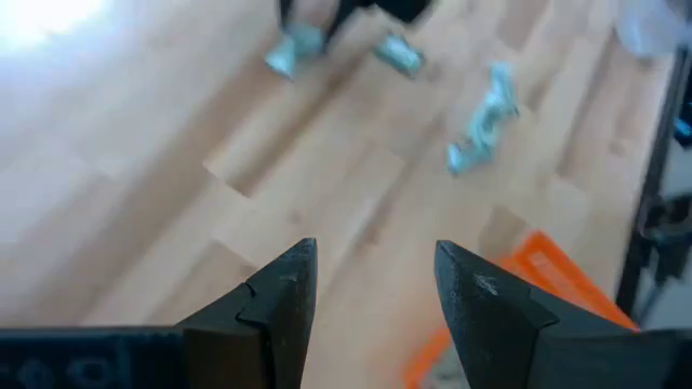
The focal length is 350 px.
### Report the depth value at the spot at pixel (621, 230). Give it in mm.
about 346 mm

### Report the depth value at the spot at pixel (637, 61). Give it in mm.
about 447 mm

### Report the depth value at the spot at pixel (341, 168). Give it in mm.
about 303 mm

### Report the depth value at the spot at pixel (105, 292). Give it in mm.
about 233 mm

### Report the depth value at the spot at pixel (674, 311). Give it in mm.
about 326 mm

